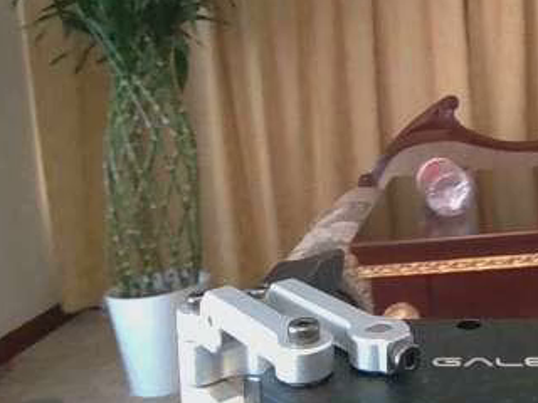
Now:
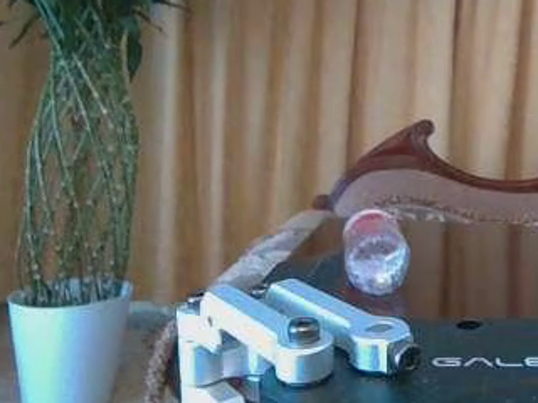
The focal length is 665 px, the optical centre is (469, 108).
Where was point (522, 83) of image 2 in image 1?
[532, 52]
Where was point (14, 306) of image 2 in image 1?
[112, 300]
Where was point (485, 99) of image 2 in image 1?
[500, 71]
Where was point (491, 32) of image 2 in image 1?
[498, 8]
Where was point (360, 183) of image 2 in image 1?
[398, 159]
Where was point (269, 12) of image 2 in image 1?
[293, 15]
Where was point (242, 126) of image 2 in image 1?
[282, 122]
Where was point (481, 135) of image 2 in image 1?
[500, 104]
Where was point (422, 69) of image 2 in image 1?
[439, 50]
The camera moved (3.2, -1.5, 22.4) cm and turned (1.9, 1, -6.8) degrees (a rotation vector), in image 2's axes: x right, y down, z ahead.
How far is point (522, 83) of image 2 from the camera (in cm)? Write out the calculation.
Match in image 1: (532, 52)
Lens distortion: small
Corrected for the turn = (532, 52) rotated by (-1.9, -1, 6.8) degrees = (525, 81)
Parallax in x = 525 - 522 = 3 px, too small to triangulate
Estimated depth ~ 271.6 cm
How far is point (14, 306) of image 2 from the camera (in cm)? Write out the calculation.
Match in image 1: (112, 300)
Lens distortion: too large to triangulate
Estimated depth ~ 181.8 cm
